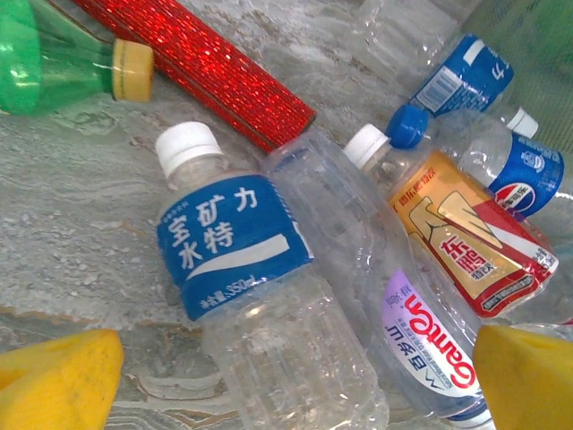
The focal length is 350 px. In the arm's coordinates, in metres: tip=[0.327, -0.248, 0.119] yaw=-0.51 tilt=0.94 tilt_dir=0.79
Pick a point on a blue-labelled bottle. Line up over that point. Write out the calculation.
Blue-labelled bottle: pixel (283, 345)
Where the gripper would land: (254, 358)
Offset right in the image ≈ 0.011 m
Offset up in the image ≈ 0.005 m
Image right, in the arm's axes = (cos(yaw), sin(yaw)) = (cos(-0.51), sin(-0.51)) = (0.873, -0.488)
Image up, in the arm's axes = (-sin(yaw), cos(yaw)) = (0.488, 0.873)
Move = offset right × image right + offset up × image up = 0.011 × (0.873, -0.488) + 0.005 × (0.488, 0.873) = (0.012, -0.001) m
Target = tip + move = (0.327, -0.248) + (0.012, -0.001) = (0.339, -0.249) m
Length of the move = √(0.012² + (-0.001)²) = 0.012 m
Lined up before moving (within 0.02 m)? 0.012 < 0.02, so yes
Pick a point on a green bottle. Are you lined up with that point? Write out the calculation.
Green bottle: pixel (55, 64)
Where the gripper would land: (254, 358)
Offset right in the image ≈ -0.099 m
Offset up in the image ≈ 0.124 m
Image right, in the arm's axes = (cos(yaw), sin(yaw)) = (cos(-0.51), sin(-0.51)) = (0.873, -0.488)
Image up, in the arm's axes = (-sin(yaw), cos(yaw)) = (0.488, 0.873)
Move = offset right × image right + offset up × image up = -0.099 × (0.873, -0.488) + 0.124 × (0.488, 0.873) = (-0.026, 0.157) m
Target = tip + move = (0.327, -0.248) + (-0.026, 0.157) = (0.301, -0.091) m
Length of the move = √((-0.026)² + 0.157²) = 0.159 m
Lined up (within 0.02 m)? 0.159 ≥ 0.02, so no
